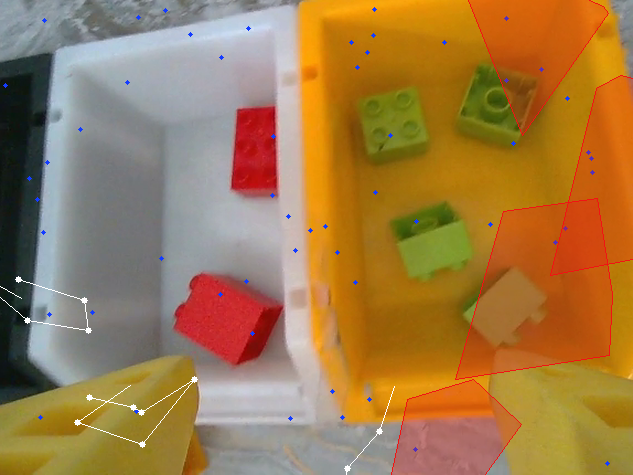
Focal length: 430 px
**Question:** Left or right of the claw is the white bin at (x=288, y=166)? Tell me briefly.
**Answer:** Left, I think.

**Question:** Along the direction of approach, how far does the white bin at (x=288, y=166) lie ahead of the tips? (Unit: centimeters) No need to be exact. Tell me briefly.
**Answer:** It's 9 cm.

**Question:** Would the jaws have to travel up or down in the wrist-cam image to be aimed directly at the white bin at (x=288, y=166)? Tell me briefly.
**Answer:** Up.

